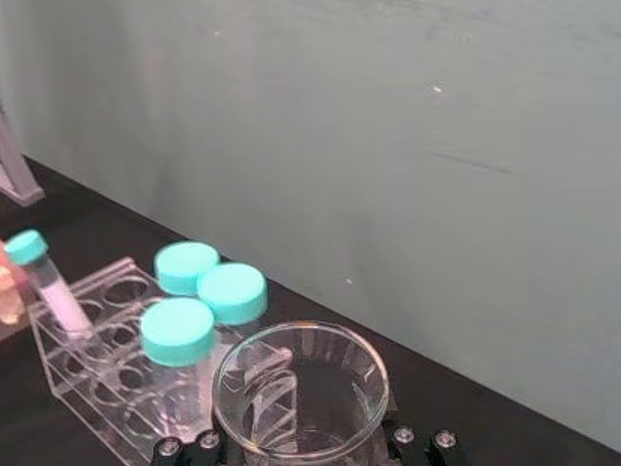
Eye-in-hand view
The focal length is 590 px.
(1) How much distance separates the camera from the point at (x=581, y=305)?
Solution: Estimated at 74.3cm.
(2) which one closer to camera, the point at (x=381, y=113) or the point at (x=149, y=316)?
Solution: The point at (x=149, y=316) is nearer.
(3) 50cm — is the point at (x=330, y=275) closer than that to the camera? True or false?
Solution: false
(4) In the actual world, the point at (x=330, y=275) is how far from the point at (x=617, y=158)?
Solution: They're about 51.0cm apart.
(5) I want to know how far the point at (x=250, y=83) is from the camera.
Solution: It's about 93.4cm away.
